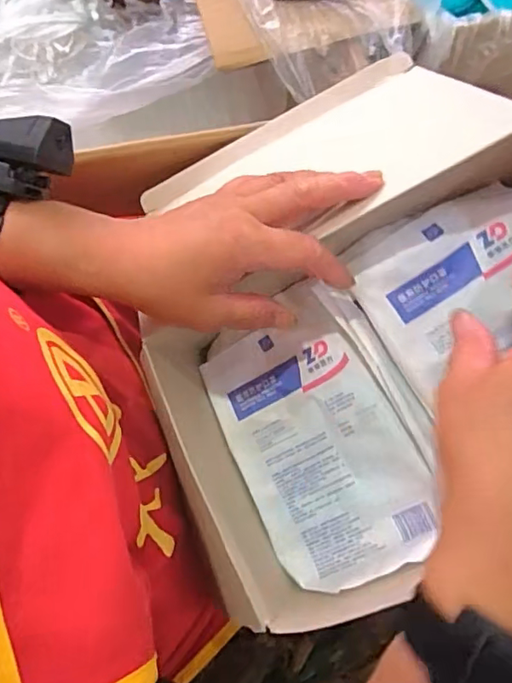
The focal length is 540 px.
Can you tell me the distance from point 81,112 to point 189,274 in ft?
0.919

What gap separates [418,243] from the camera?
0.366 meters

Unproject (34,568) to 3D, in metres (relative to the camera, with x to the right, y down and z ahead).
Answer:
(-0.081, 0.080, 0.184)

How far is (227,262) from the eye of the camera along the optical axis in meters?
0.300

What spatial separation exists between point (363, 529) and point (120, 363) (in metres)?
0.201

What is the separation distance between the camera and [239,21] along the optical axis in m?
0.485

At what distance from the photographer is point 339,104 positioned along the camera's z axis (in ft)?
1.532

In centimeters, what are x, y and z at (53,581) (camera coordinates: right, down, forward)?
(-7.5, 8.6, 18.9)

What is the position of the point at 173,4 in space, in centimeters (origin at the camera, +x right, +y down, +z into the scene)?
(-8.8, -32.9, 51.8)

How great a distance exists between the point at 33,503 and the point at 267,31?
0.445 m

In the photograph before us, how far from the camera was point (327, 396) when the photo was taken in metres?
0.385

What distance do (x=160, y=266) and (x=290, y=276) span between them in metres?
0.128

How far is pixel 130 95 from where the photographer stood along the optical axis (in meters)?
0.487

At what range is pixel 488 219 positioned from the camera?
369mm

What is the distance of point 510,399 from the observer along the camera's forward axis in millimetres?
241

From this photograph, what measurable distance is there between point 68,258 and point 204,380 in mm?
162

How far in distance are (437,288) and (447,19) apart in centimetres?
31.2

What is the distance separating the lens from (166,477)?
0.370 meters
